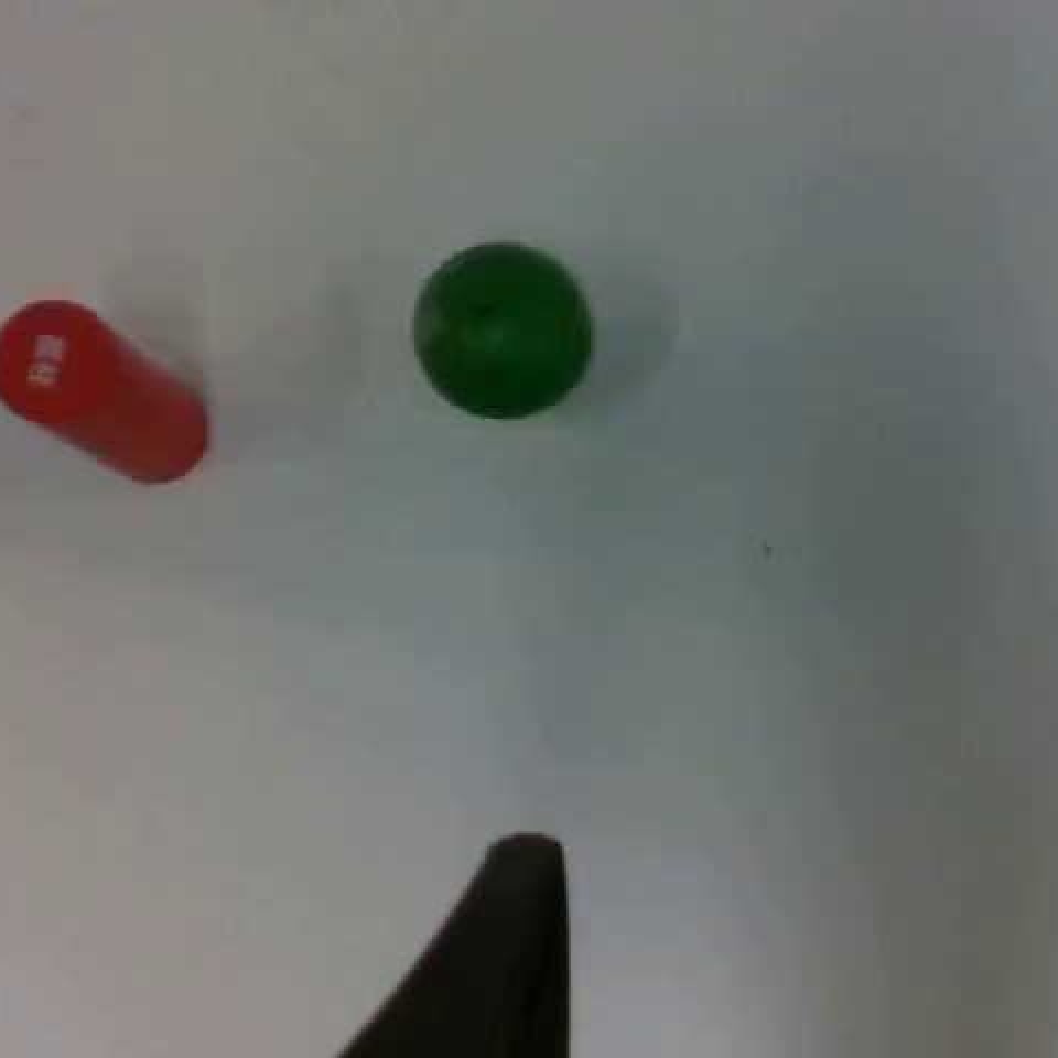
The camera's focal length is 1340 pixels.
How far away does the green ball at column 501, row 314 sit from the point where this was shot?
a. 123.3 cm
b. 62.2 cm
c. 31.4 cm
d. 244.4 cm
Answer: c.
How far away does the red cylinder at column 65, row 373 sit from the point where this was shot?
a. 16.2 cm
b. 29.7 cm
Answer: b.
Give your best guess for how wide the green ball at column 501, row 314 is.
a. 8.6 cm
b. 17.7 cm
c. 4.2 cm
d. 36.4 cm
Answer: c.
